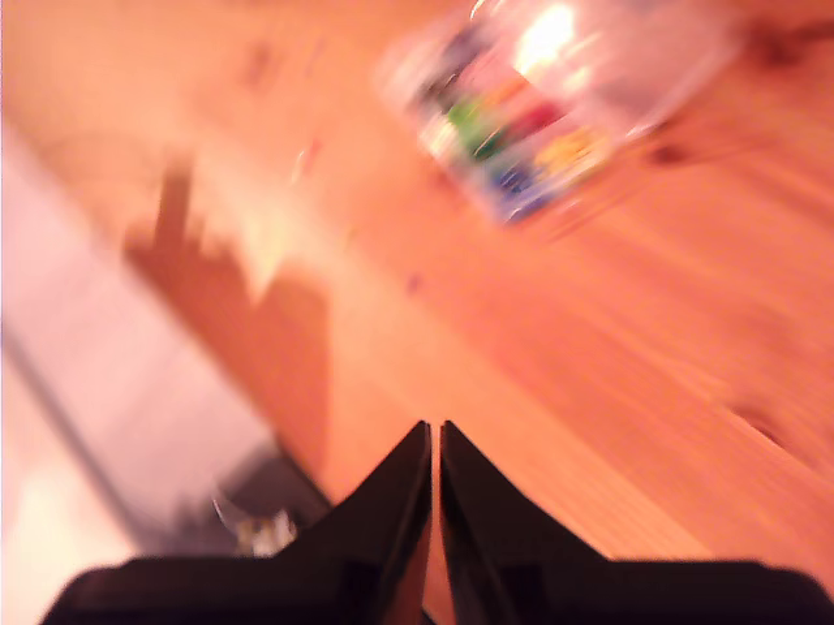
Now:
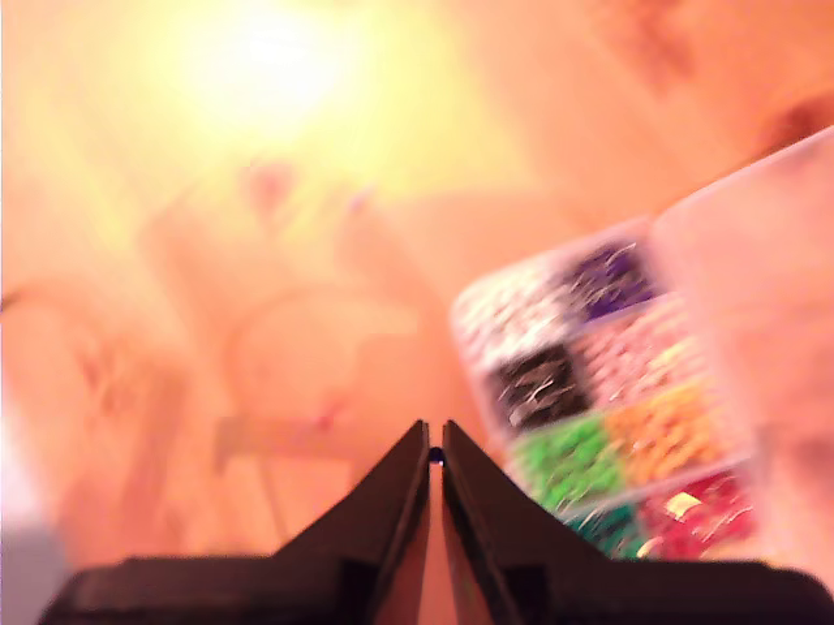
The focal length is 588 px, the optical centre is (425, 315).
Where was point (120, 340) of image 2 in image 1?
[172, 176]
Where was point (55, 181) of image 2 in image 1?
[122, 114]
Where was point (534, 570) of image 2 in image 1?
on the gripper
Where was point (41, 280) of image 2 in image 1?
[115, 164]
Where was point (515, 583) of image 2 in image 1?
on the gripper
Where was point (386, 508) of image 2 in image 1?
on the gripper
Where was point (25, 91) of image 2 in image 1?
[99, 80]
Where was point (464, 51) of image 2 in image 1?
out of view
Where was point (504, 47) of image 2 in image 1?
out of view
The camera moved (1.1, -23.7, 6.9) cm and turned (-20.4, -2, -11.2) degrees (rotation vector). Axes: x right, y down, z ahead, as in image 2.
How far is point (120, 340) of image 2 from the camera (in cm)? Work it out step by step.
Match in image 1: (172, 176)
Lens distortion: small
With the camera's turn undone = (172, 176) rotated by (20.4, 2, 11.2) degrees = (211, -129)
Disparity in y = -129 − 340 = -469 px
Pixels from centre = -129 − 315 = -444 px
Depth = (focal length × move down − pixels from centre × move ahead) ÷ disparity = (588 × (-23.7) − (-444) × 6.9) ÷ (-469) = (-13935.6 − (-3063.6)) ÷ (-469) = -10872 ÷ (-469) = 23.2 cm
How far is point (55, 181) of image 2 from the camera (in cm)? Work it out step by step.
Match in image 1: (122, 114)
Lens distortion: small
With the camera's turn undone = (122, 114) rotated by (20.4, 2, 11.2) degrees = (156, -230)
Disparity in y = -230 − 181 = -411 px
Pixels from centre = -230 − 315 = -545 px
Depth = (focal length × move down − pixels from centre × move ahead) ÷ disparity = (588 × (-23.7) − (-545) × 6.9) ÷ (-411) = (-13935.6 − (-3760.5)) ÷ (-411) = -10175.1 ÷ (-411) = 24.8 cm
